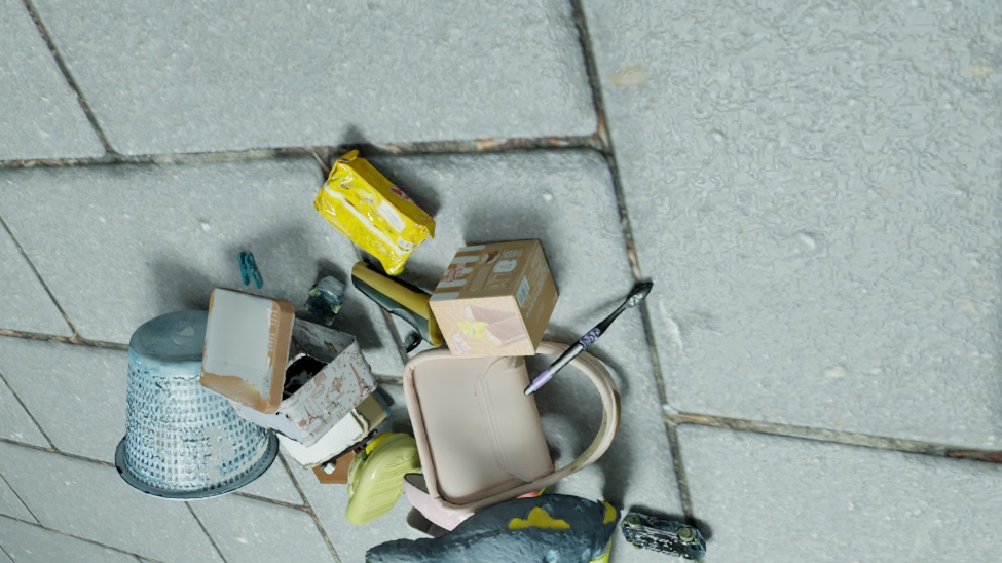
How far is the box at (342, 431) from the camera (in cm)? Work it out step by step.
Opposite edges: (282, 449), (391, 401)
Actual size: about 16.0 cm
Size in pixels = sqrt((391 - 282)^2 + (449 - 401)^2) = 119 px
Focal length: about 940 px
Depth = focal length * actual size / size in pixels = 940 * 16.0 / 119 = 126.4 cm
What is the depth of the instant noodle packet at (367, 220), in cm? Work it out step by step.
Opposite edges: (329, 171), (415, 249)
Actual size: about 12.4 cm
Size in pixels = sqrt((415 - 329)^2 + (249 - 171)^2) = 116 px
Depth = focal length * actual size / size in pixels = 940 * 12.4 / 116 = 100.5 cm
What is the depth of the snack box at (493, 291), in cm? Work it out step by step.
Opposite edges: (429, 300), (557, 300)
Actual size: about 13.1 cm
Size in pixels = 557 - 429 = 128 px
Depth = focal length * actual size / size in pixels = 940 * 13.1 / 128 = 96.2 cm
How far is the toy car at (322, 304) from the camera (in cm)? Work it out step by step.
Opposite edges: (333, 276), (316, 323)
Actual size: about 6.0 cm
Size in pixels = sqrt((333 - 316)^2 + (323 - 276)^2) = 50 px
Depth = focal length * actual size / size in pixels = 940 * 6.0 / 50 = 112.8 cm
